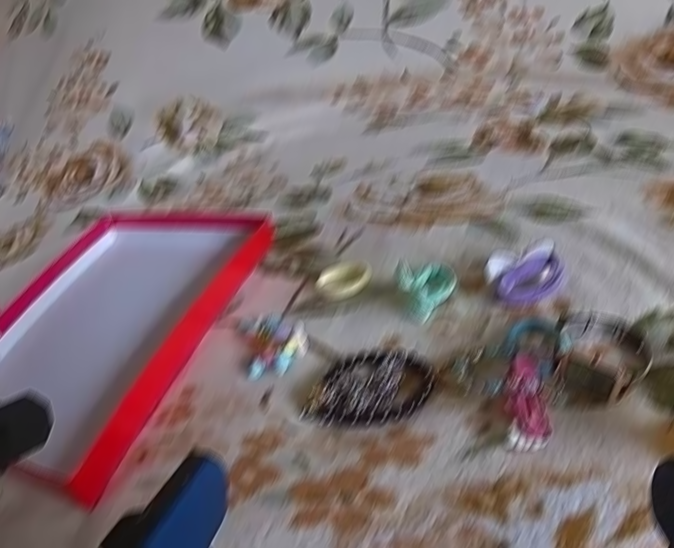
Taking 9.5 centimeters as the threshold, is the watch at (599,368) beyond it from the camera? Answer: Yes.
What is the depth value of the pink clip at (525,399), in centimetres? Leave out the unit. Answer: 23.1
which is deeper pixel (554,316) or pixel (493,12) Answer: pixel (493,12)
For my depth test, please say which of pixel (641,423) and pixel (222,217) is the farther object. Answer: pixel (222,217)
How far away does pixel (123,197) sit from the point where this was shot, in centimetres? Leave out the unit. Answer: 63.8
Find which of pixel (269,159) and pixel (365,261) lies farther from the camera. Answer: pixel (269,159)
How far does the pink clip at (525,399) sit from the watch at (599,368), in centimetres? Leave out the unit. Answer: 4.0
